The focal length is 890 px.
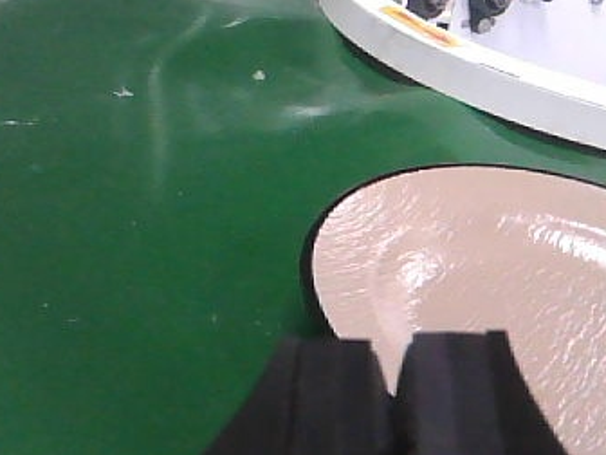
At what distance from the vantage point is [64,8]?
698 mm

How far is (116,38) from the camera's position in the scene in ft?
2.167

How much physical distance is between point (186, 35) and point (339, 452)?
0.624 meters

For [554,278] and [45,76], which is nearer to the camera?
[554,278]

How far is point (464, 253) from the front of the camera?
40.8 cm

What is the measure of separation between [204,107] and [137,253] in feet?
0.593

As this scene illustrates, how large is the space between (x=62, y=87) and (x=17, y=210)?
0.514 feet

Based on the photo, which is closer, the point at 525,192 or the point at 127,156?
the point at 525,192

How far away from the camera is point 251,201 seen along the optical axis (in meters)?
0.477

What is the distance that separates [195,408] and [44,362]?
6.0 cm

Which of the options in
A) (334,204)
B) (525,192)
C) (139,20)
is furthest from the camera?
(139,20)

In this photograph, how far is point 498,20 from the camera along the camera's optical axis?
3.590 ft

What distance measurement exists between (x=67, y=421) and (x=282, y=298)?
0.114 meters

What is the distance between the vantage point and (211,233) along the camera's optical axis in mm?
444

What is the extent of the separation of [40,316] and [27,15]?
372 mm

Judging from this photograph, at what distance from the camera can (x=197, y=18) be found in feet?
2.379

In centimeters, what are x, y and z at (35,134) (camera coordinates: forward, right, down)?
(50.9, -14.8, -5.2)

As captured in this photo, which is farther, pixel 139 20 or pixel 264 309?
pixel 139 20

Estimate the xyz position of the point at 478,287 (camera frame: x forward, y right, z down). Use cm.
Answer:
(39.3, 7.8, 2.7)

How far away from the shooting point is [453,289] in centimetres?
38.9

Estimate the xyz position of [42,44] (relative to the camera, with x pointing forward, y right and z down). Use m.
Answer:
(0.627, -0.178, -0.126)

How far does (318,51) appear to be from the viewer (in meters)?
0.702

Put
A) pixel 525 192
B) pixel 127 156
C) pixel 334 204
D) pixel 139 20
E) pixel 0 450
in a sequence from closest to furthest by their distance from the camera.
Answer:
1. pixel 0 450
2. pixel 334 204
3. pixel 525 192
4. pixel 127 156
5. pixel 139 20
